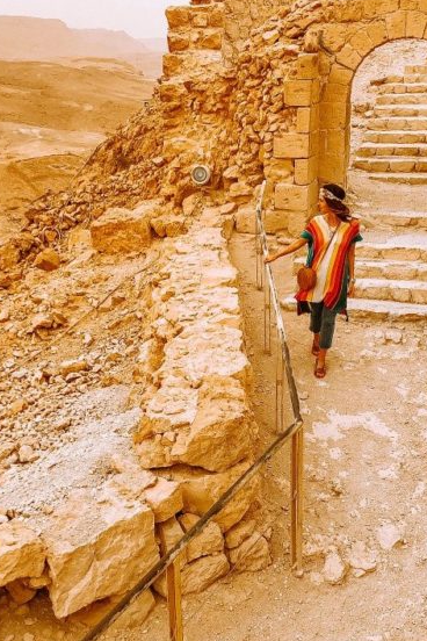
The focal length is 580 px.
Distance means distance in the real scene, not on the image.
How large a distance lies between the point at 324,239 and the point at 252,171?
14.2 feet

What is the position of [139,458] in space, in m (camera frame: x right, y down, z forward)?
(-0.39, 0.73, 3.08)

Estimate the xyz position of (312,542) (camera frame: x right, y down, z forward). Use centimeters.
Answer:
(55, 123, 319)

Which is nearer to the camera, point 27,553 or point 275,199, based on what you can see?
point 27,553

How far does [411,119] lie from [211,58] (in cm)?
416

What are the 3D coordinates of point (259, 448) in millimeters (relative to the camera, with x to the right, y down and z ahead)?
(310, 868, 3907)

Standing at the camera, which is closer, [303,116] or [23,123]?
[303,116]

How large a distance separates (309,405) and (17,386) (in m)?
3.20

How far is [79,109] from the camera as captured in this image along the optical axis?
2286cm

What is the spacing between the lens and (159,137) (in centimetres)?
1108

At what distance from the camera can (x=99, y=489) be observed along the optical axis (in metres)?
2.83

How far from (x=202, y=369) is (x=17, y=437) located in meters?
1.96

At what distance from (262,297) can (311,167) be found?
259 centimetres

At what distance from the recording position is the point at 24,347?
7.21 metres

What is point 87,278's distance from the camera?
8350mm

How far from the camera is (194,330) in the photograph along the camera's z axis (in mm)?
4219

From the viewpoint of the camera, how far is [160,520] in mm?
2758

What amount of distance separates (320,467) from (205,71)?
770cm

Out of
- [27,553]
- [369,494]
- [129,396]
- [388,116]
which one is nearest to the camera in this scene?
[27,553]

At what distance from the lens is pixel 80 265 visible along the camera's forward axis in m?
8.88

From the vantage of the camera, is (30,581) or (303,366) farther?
(303,366)

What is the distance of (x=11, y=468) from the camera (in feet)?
12.8

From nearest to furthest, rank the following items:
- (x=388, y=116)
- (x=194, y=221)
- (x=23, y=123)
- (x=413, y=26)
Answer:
1. (x=413, y=26)
2. (x=194, y=221)
3. (x=388, y=116)
4. (x=23, y=123)
